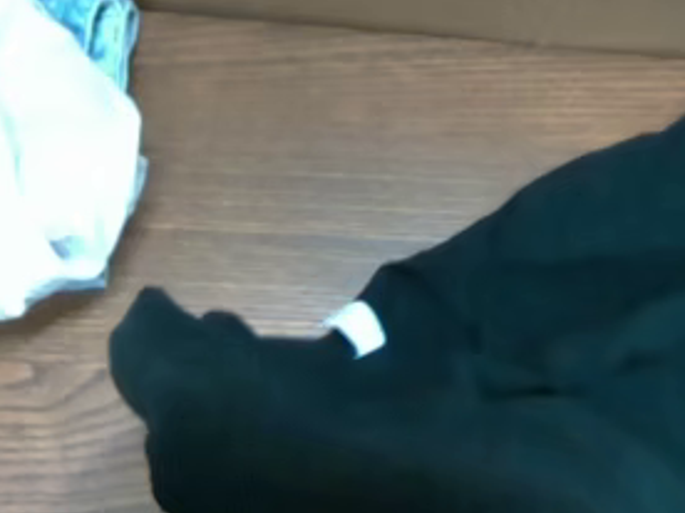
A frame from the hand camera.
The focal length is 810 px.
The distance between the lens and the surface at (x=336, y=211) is 20.7 inches.
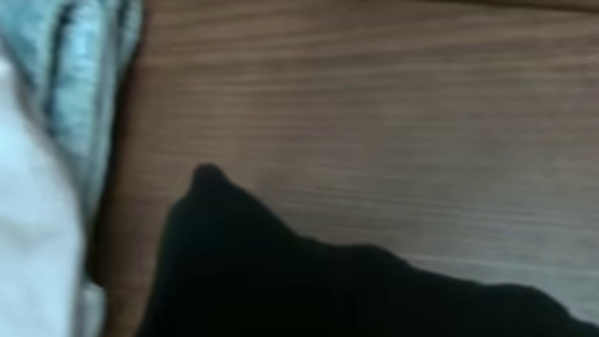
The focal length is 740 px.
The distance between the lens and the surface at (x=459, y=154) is 12.9 inches.
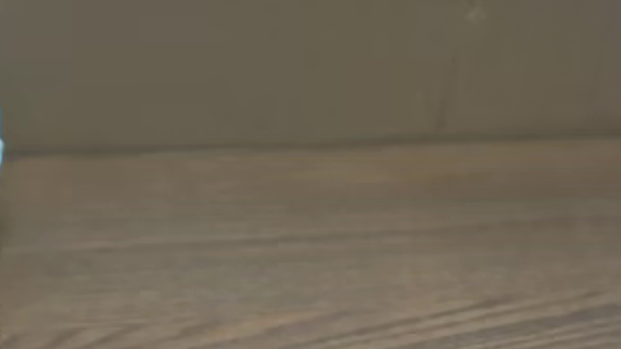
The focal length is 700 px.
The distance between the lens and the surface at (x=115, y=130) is 23.6 inches.
